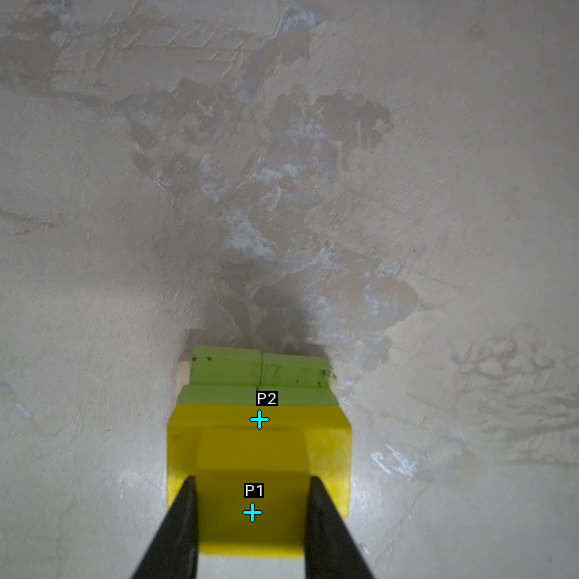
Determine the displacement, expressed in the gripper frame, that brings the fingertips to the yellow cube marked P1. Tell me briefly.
I'd say 0.000 m to the right, 0.004 m down and 0.009 m back.
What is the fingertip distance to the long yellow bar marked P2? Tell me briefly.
approx 0.017 m
